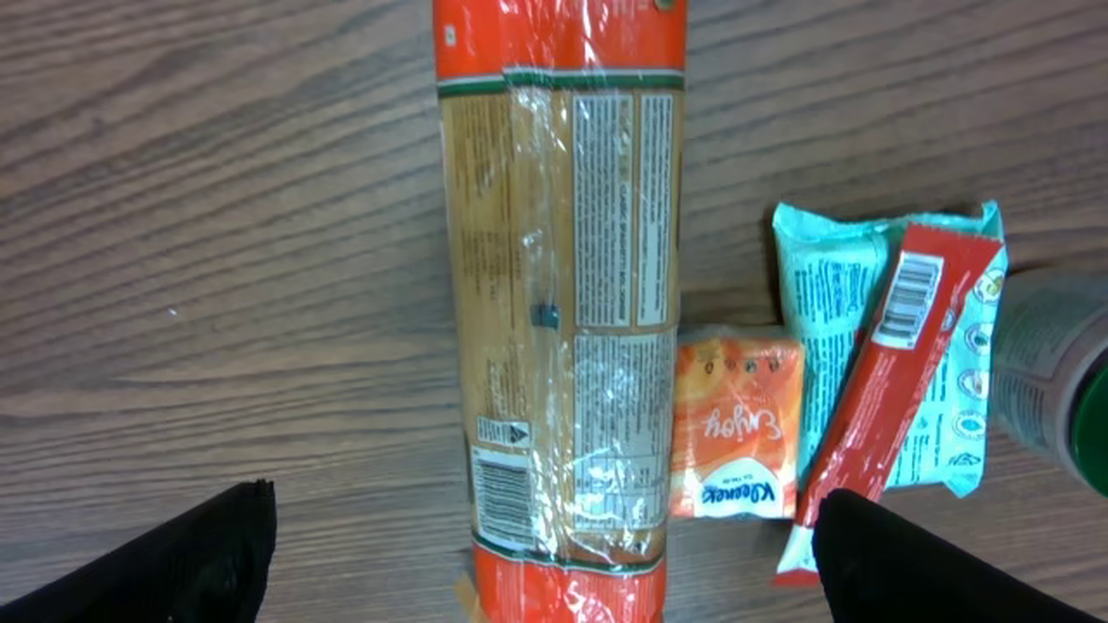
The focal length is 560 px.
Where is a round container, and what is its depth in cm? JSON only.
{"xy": [1048, 404], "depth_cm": 17.9}
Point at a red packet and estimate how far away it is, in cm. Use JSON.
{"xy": [944, 260], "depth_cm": 18.7}
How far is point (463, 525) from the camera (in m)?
0.26
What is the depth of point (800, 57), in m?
0.20
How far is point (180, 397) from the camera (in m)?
0.24
